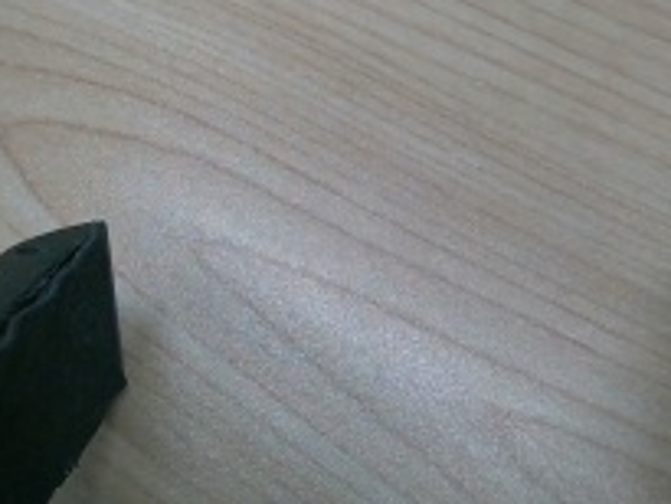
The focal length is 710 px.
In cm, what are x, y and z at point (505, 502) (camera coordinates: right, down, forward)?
(2.2, 3.2, 9.3)

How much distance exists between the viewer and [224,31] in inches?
4.81

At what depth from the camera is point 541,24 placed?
12.0cm

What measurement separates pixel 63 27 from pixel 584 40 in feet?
0.30

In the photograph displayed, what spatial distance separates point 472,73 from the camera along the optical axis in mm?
117

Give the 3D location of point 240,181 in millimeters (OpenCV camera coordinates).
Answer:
(-15, -11, 111)

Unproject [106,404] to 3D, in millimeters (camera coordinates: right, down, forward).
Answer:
(-30, 20, 96)

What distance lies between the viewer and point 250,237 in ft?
0.35

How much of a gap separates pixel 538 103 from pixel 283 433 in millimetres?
66

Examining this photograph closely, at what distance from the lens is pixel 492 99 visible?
11.5 cm

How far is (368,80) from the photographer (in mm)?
117

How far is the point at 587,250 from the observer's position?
10.5 centimetres

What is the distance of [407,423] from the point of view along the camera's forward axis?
97 millimetres

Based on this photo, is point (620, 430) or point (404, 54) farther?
point (404, 54)

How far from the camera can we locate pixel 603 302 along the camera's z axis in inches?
4.01

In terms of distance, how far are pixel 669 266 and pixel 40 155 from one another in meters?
0.10

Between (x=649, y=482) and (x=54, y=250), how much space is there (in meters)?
0.08

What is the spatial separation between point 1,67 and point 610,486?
0.11m

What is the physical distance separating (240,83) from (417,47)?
0.100 ft
